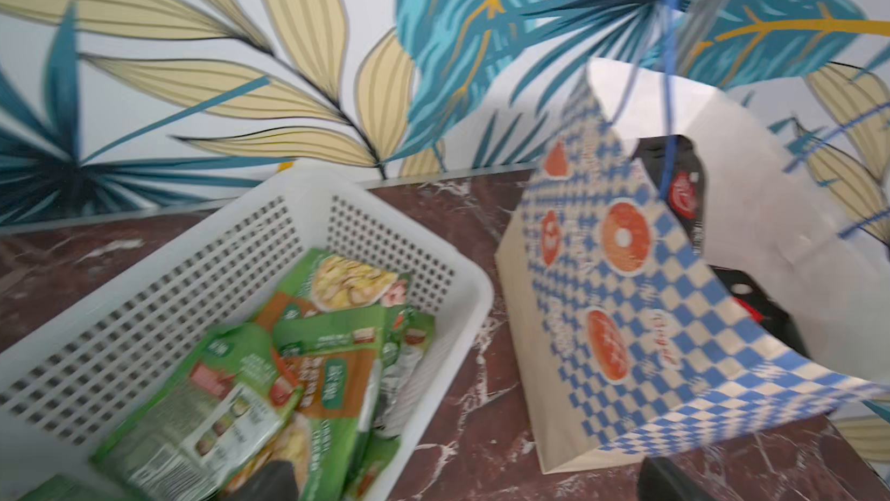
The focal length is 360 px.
what's the forward distance to the white perforated basket at pixel (175,294) from the fingertips along the gripper's pointing direction
Options: 10.0 centimetres | 21.9 centimetres
21.9 centimetres

If I wanted my jaws lined up with the white perforated basket at pixel (175,294), how far would I slide sideways?
Options: left: 26.3 centimetres | right: 26.3 centimetres
left: 26.3 centimetres

